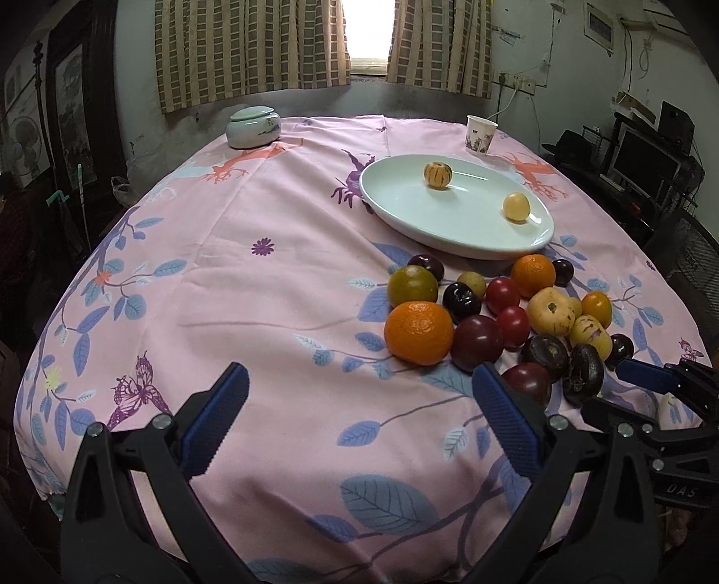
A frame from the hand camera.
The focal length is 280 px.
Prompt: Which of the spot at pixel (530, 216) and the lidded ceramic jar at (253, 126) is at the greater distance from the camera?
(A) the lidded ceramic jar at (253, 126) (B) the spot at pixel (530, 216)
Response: A

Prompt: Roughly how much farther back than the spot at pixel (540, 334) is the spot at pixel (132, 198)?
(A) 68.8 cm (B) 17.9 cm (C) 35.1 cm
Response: A

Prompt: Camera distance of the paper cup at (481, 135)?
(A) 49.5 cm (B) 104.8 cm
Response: A

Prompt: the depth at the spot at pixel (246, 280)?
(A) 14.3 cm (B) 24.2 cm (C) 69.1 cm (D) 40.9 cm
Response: B

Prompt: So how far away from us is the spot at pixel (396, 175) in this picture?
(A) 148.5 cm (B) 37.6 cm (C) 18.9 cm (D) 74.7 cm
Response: B

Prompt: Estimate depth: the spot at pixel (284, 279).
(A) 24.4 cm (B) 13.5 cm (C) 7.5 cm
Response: A

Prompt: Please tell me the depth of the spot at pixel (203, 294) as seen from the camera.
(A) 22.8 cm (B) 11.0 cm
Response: A

